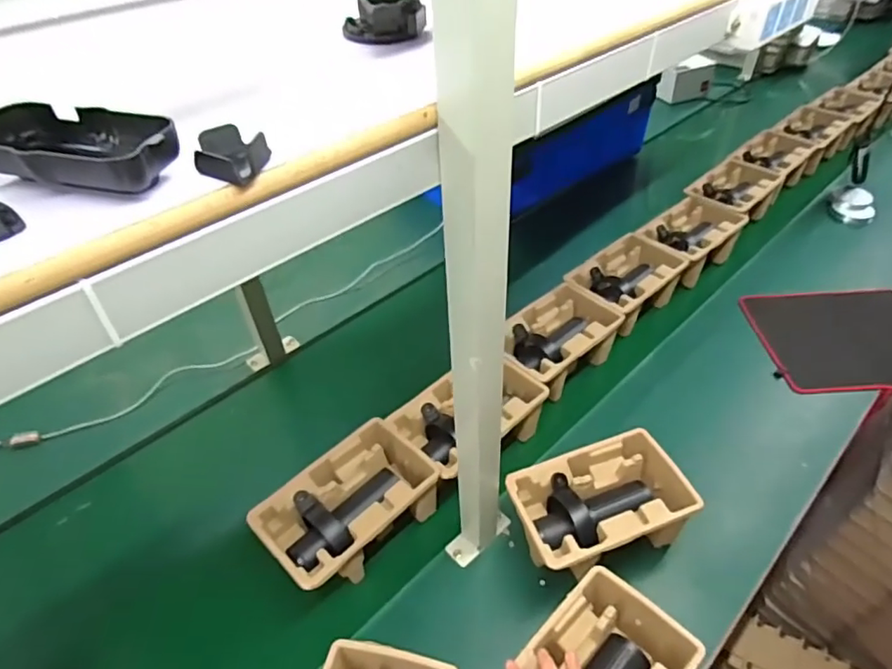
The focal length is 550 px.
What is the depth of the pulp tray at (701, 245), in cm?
123.3
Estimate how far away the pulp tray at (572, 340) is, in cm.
100.7
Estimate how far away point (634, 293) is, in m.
1.065
